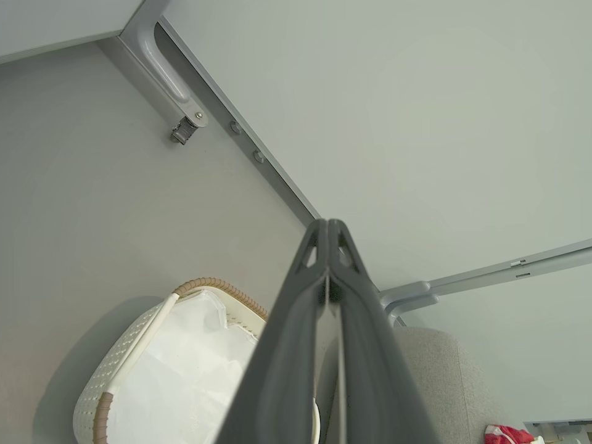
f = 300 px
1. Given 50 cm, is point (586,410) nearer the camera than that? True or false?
False.
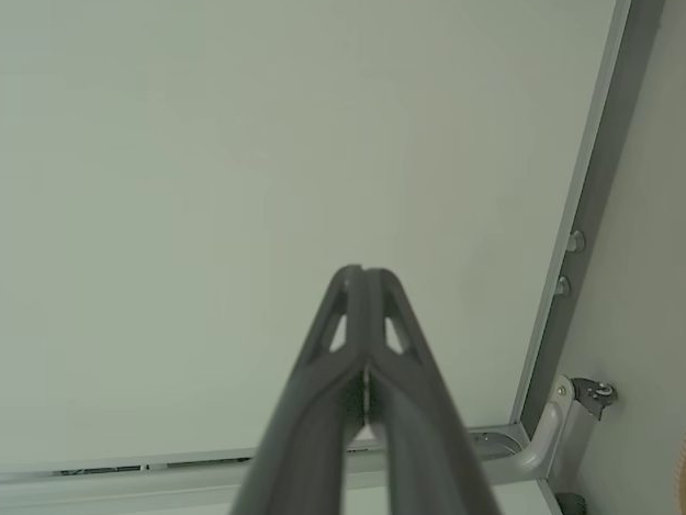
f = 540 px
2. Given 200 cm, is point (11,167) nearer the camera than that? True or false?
True.
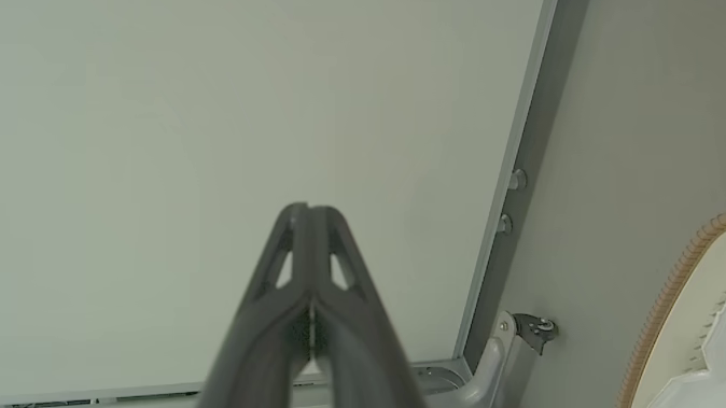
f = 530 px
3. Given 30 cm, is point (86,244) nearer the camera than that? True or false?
False.
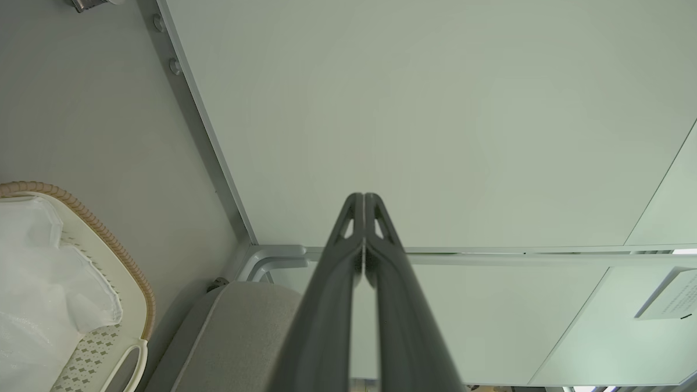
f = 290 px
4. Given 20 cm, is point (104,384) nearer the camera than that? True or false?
False.
